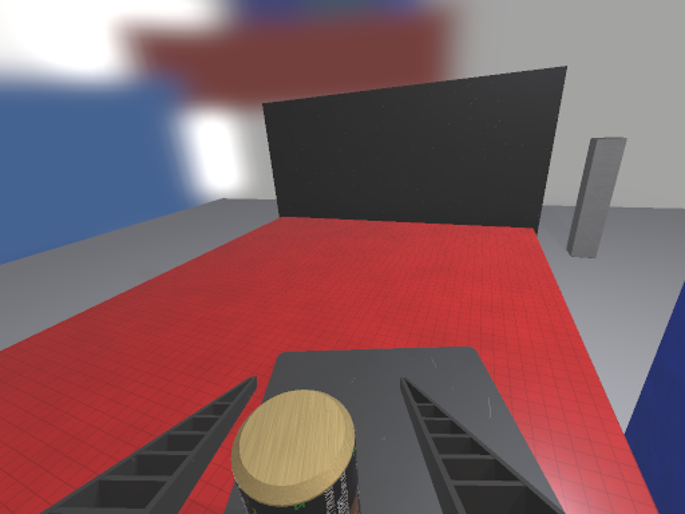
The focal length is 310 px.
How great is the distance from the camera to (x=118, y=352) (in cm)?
41.3

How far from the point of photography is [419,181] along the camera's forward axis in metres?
0.82

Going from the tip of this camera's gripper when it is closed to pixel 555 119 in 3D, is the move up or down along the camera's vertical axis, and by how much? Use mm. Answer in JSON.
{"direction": "up", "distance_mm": 352}

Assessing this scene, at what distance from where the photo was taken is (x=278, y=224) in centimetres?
95.2

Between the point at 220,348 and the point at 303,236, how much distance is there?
0.46 m

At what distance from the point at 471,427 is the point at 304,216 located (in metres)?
0.82

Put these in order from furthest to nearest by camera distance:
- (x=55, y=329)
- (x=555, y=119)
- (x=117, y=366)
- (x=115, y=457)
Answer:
(x=555, y=119) → (x=55, y=329) → (x=117, y=366) → (x=115, y=457)

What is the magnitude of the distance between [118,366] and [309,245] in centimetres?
44.8

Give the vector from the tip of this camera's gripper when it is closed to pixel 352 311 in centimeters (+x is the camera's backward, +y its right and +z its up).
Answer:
(-32.5, 2.2, -2.4)

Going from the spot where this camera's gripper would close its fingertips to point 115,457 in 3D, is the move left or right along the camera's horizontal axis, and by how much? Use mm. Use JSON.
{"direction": "left", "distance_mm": 195}

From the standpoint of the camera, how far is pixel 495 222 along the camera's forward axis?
0.79m

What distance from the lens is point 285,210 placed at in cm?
102.4

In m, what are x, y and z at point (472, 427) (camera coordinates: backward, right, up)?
(-0.275, 0.116, -0.152)

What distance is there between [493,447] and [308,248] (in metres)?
0.55

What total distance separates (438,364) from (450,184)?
0.57 metres

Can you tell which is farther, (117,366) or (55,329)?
(55,329)

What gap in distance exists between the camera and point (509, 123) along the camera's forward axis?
27.46 inches

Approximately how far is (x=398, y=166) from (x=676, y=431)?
867mm

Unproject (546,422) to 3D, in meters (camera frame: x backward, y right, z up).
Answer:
(-0.277, 0.183, -0.148)

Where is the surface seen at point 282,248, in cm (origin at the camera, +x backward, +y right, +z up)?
(-74.8, -14.4, 2.1)

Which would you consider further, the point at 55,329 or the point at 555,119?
the point at 555,119

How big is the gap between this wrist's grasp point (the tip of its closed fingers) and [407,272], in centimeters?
45.5

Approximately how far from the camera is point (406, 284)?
535 mm

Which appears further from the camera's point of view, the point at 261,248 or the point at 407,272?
the point at 261,248

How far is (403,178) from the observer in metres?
0.83

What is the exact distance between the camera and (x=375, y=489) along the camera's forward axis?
0.766 feet

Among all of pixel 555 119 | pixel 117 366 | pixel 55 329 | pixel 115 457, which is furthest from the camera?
pixel 555 119
